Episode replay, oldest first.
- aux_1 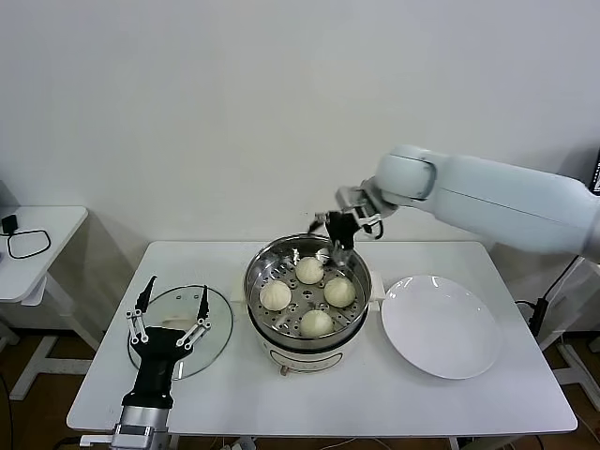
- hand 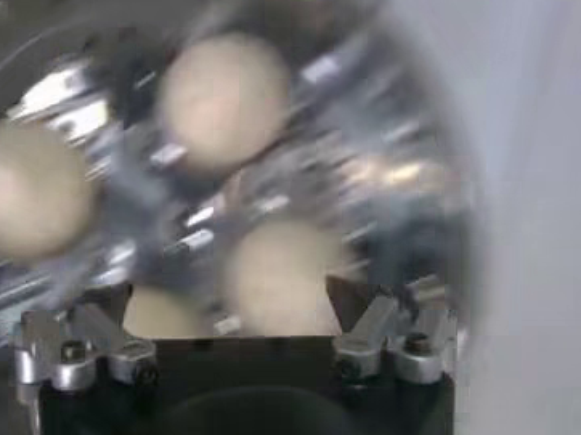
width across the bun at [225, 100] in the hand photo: 77 mm
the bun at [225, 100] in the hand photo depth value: 289 mm
